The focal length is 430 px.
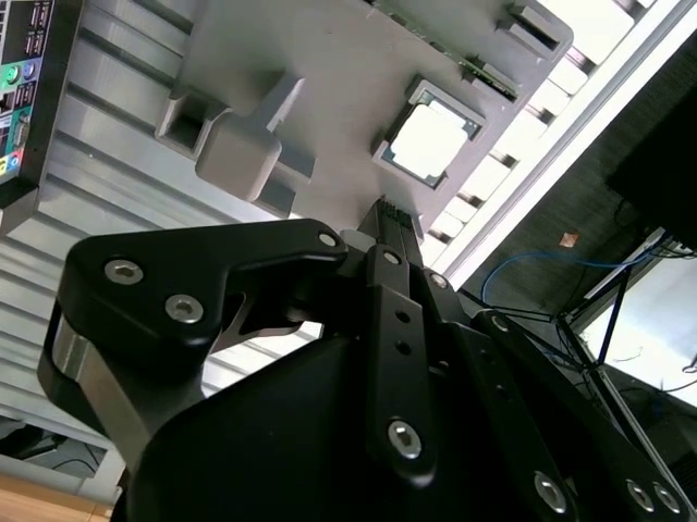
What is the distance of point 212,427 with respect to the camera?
2.41 inches

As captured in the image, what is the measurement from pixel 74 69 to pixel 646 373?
5.744ft

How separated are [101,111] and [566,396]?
0.343 metres

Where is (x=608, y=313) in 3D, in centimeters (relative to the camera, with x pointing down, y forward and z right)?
(16.6, 128.9, 78.7)

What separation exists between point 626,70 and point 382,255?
28.0 centimetres

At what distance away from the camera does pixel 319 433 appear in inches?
2.70

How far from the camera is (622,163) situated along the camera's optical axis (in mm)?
1197

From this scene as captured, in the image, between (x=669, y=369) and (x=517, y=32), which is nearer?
(x=517, y=32)

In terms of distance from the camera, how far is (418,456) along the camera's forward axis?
0.065 metres

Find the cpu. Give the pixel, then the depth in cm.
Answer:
(427,143), 29.9 cm

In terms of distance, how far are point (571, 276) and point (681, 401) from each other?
71.2 cm

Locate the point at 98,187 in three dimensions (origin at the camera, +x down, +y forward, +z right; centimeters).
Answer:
(-5.7, 34.3, -20.0)

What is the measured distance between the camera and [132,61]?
0.294 metres

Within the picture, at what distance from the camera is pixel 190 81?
294mm

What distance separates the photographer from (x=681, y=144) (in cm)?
106.0

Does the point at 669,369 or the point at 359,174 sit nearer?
the point at 359,174

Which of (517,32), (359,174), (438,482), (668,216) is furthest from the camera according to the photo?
(668,216)

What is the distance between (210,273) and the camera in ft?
0.285
